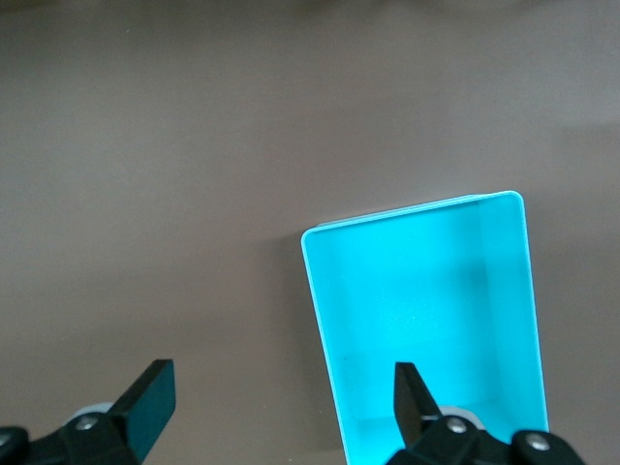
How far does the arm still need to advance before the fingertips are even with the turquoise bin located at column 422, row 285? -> 13.7 in.
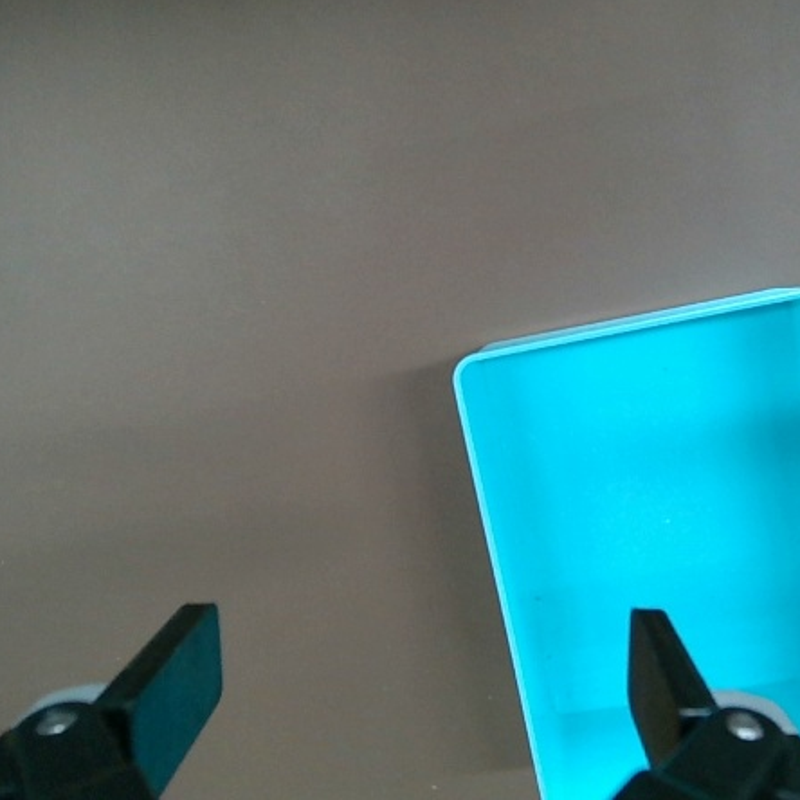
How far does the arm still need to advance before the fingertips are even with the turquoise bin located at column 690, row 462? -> 13.2 in.
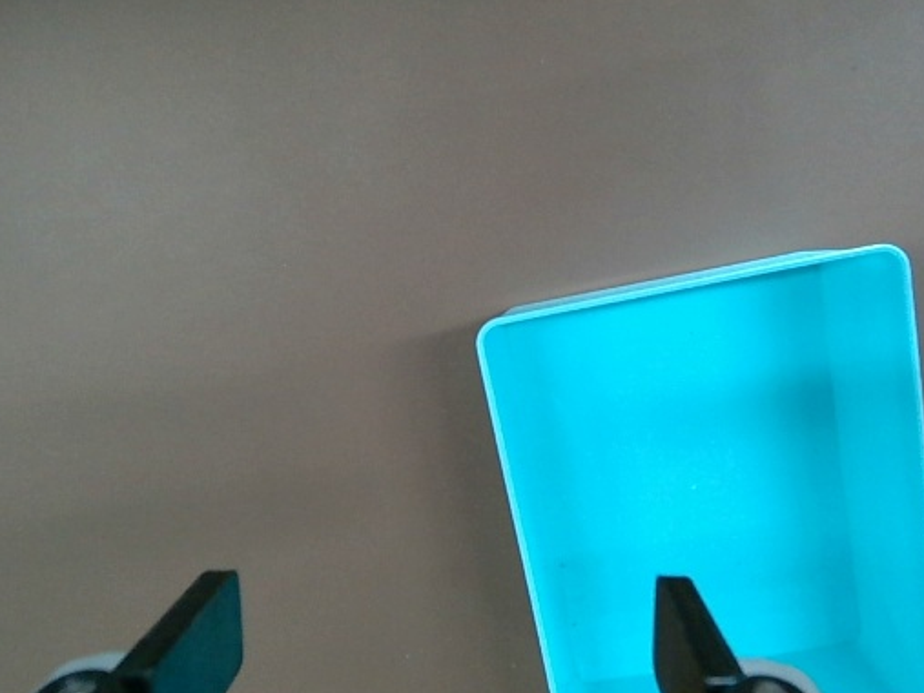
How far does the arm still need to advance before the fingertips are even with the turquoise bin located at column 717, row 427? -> 13.2 in.
